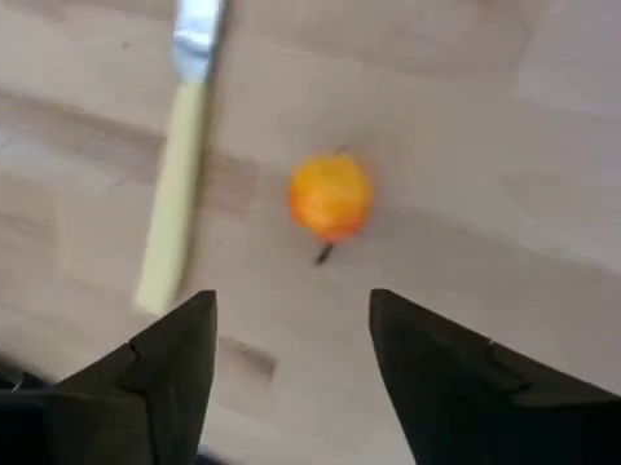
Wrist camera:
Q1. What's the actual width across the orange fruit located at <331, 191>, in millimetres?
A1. 29

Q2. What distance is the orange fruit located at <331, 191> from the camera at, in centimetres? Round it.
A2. 14

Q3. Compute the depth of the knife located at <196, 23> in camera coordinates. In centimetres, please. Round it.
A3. 15

